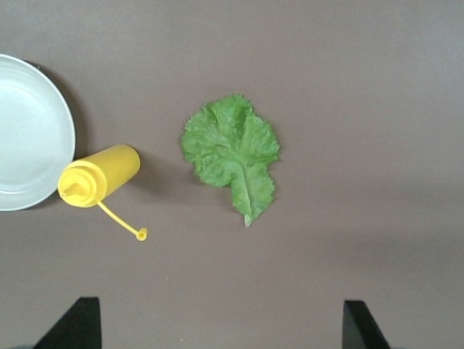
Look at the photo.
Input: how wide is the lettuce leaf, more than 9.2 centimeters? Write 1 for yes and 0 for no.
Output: 1
